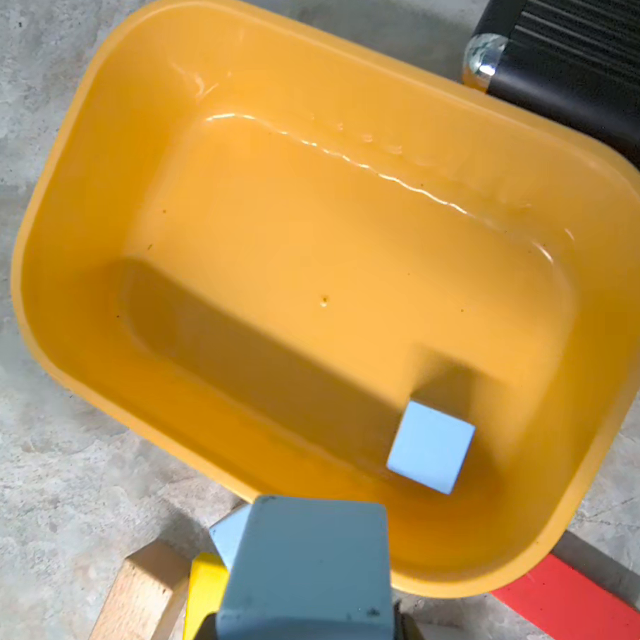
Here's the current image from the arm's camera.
Find the depth of the yellow brick seen at (206, 569).
Options: 69 millimeters | 240 millimeters | 447 millimeters | 129 millimeters
240 millimeters
Please tell me whether the blue block seen at (305, 616) or the glossy yellow plastic tub is farther from the camera.
Options: the glossy yellow plastic tub | the blue block
the glossy yellow plastic tub
What is the Euclidean distance between the blue block seen at (305, 616) and the yellow brick seen at (206, 569)?
Options: 181 millimeters | 260 millimeters
181 millimeters
